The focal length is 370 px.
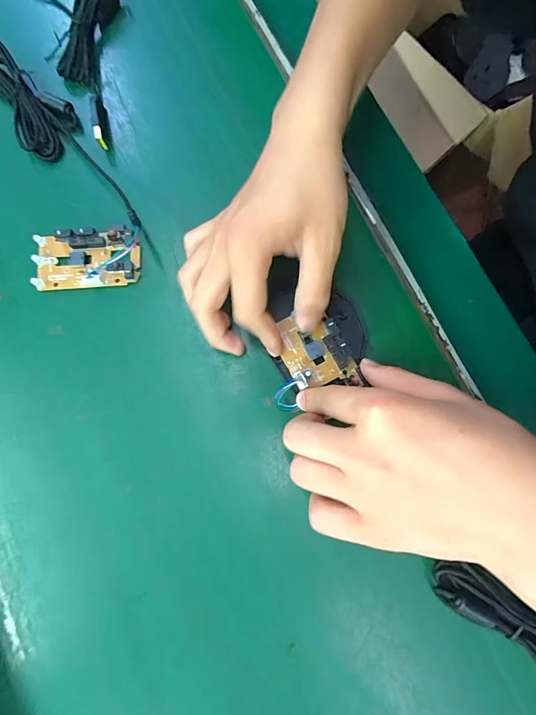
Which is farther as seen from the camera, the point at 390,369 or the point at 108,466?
the point at 108,466

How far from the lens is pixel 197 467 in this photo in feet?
0.969

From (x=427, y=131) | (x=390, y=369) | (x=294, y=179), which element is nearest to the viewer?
(x=294, y=179)

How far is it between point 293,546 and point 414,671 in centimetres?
10.5

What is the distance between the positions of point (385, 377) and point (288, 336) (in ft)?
0.247

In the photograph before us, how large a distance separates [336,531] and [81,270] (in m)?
0.256

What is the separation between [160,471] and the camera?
0.291m

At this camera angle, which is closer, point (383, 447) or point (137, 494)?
point (383, 447)

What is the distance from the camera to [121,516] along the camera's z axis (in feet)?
0.901

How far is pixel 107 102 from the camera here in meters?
0.318

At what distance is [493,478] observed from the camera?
0.525ft

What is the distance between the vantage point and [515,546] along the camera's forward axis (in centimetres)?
15.9

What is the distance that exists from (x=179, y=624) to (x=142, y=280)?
24.6cm

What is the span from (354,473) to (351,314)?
0.133 meters

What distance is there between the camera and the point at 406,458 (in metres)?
0.172

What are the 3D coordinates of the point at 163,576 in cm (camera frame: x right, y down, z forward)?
(-7.3, 15.3, 25.8)

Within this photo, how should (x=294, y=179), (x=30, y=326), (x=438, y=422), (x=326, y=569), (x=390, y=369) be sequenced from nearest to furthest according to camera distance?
(x=438, y=422), (x=294, y=179), (x=390, y=369), (x=326, y=569), (x=30, y=326)

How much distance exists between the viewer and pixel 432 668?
0.239 m

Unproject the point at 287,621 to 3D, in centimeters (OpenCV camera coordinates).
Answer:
(1.3, 17.7, 24.8)

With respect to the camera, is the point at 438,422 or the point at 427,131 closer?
the point at 438,422

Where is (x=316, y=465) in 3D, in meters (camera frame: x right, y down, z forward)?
(0.027, 0.059, 0.200)

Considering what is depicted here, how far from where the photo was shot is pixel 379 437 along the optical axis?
176 millimetres

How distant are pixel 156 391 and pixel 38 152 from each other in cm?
22.0
